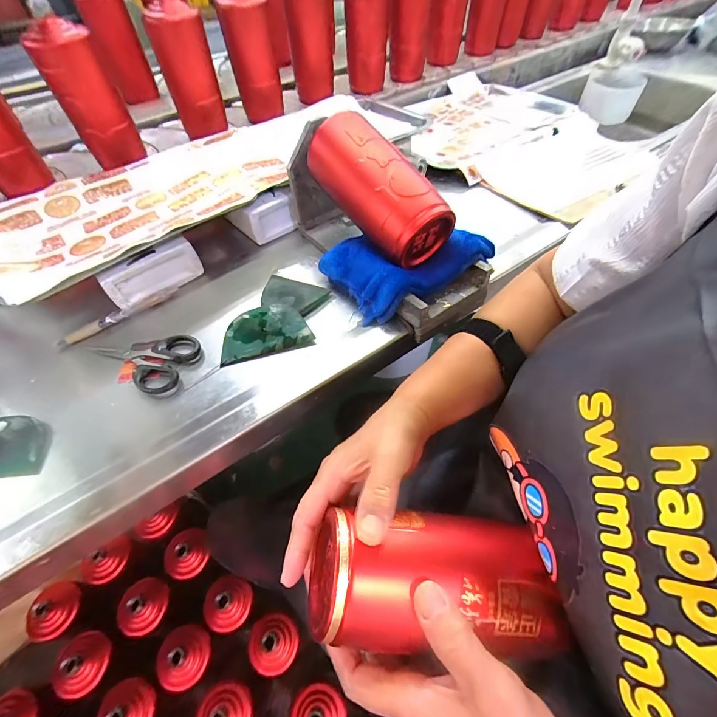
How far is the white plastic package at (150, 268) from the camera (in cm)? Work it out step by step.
Edges: (106, 295), (196, 252)
Physical size ≈ 11.7 cm
Size in pixels = sqrt((196 - 106)^2 + (295 - 252)^2) = 100 px
Focal length ≈ 350 px
Depth = focal length * physical size / size in pixels = 350 * 11.7 / 100 = 40.9 cm
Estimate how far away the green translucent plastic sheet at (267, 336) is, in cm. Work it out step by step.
Edges: (220, 360), (315, 337)
Physical size ≈ 10.4 cm
Size in pixels = sqrt((315 - 220)^2 + (360 - 337)^2) = 98 px
Depth = focal length * physical size / size in pixels = 350 * 10.4 / 98 = 37.1 cm
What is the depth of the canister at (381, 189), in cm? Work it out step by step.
Edges: (318, 127), (439, 248)
Physical size ≈ 18.1 cm
Size in pixels = sqrt((439 - 318)^2 + (248 - 127)^2) = 171 px
Depth = focal length * physical size / size in pixels = 350 * 18.1 / 171 = 37.0 cm
